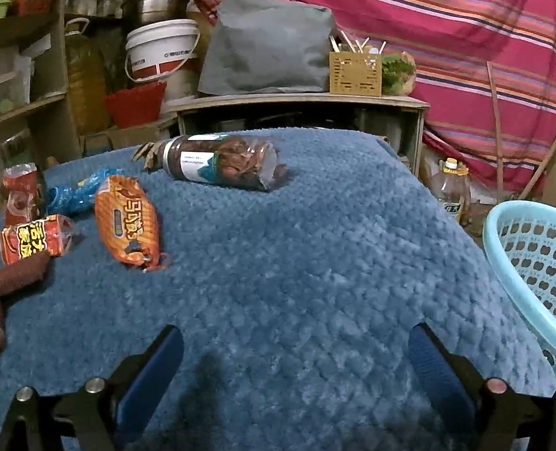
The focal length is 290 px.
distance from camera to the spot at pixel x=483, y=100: 0.973 m.
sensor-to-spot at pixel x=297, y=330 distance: 0.137 m.
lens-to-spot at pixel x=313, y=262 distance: 0.184 m.
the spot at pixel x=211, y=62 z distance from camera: 0.904 m.
